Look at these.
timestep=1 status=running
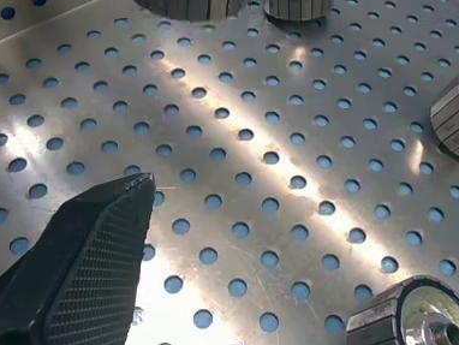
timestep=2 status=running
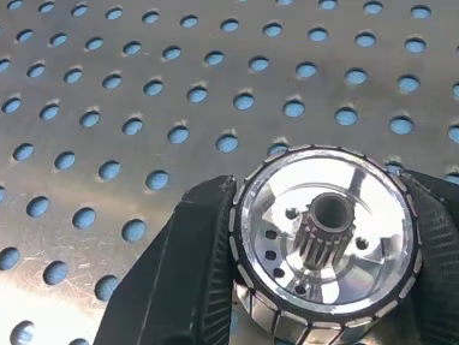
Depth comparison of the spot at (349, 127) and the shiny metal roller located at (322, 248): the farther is the spot at (349, 127).
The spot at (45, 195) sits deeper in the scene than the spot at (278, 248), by 6.2 cm.
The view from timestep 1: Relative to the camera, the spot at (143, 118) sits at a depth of 22.0 cm.
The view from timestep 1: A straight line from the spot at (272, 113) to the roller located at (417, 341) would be 12.4 cm long.
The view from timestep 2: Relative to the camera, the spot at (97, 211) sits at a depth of 14.8 cm.
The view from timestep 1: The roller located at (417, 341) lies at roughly 14.4 cm from the camera.
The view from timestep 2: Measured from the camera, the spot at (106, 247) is 14.2 cm away.
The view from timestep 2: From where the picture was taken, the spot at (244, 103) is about 16.3 cm away.
